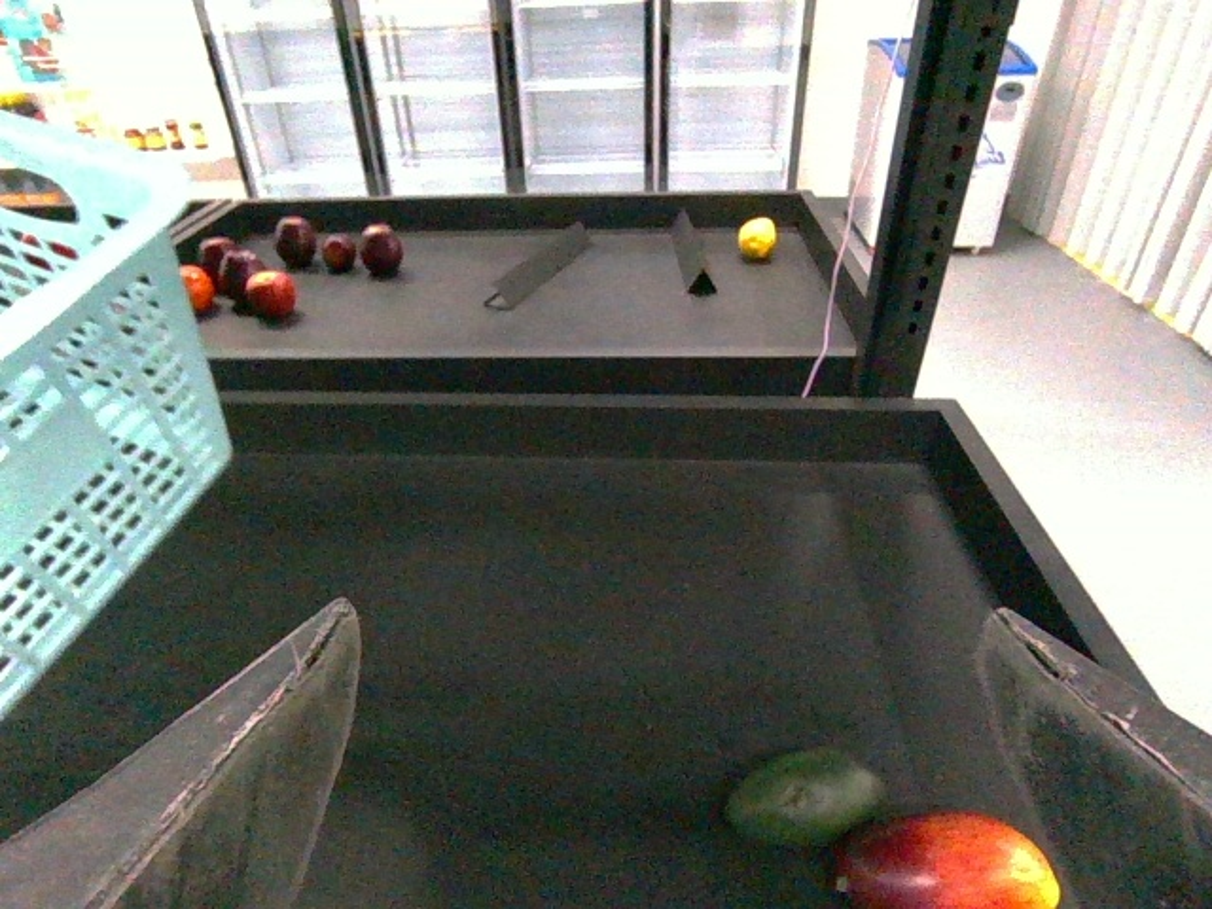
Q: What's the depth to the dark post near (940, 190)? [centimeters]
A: 71.5 cm
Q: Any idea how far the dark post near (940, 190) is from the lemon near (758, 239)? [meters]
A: 0.683 m
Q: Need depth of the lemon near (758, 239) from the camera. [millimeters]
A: 1380 mm
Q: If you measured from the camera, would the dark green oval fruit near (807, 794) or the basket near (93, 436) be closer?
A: The basket
